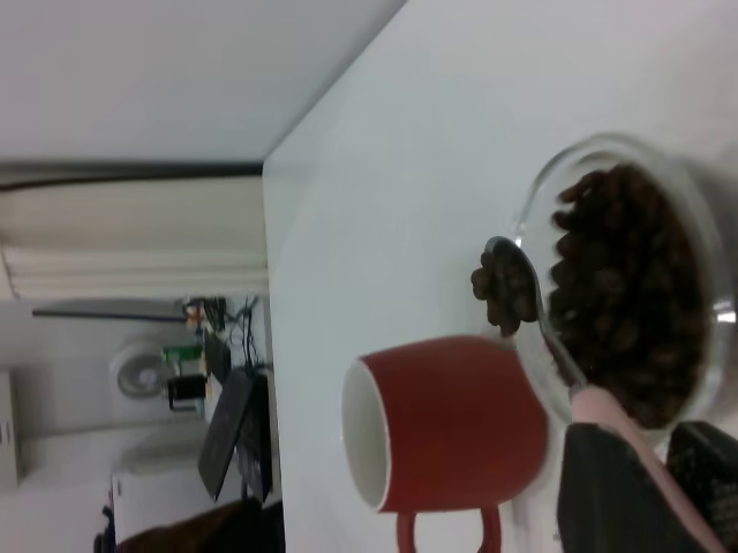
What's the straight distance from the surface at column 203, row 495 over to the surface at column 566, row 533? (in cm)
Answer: 278.4 cm
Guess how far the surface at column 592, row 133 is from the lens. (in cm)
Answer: 31.3 cm
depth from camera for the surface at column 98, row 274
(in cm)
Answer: 91.5 cm
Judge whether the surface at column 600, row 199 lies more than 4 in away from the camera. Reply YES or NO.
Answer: YES
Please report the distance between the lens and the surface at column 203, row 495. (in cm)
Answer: 271.9 cm
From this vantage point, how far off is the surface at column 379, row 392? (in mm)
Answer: 335 mm
